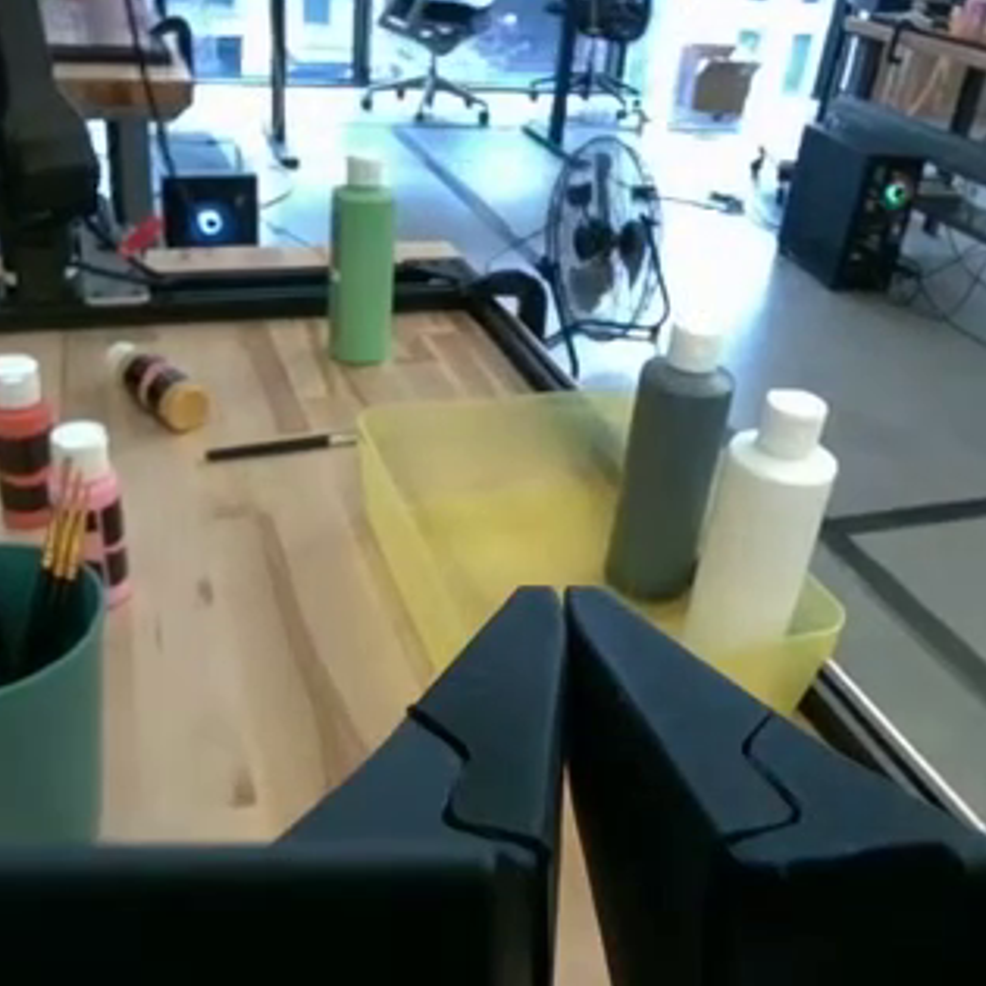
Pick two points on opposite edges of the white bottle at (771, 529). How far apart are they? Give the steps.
Physical size ≈ 4.9 cm
Edge pixels: (710, 511), (815, 542)
Size in pixels = √((815 - 710)² + (542 - 511)²) = 109 px
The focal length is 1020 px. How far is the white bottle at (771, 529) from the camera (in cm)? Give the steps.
Depth = focal length × physical size / size in pixels = 1020 × 4.9 / 109 = 45.9 cm
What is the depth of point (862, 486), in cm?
239.7
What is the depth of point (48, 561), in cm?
37.4
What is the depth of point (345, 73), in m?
4.889
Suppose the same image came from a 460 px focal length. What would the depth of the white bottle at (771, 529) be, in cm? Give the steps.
Depth = focal length × physical size / size in pixels = 460 × 4.9 / 109 = 20.7 cm
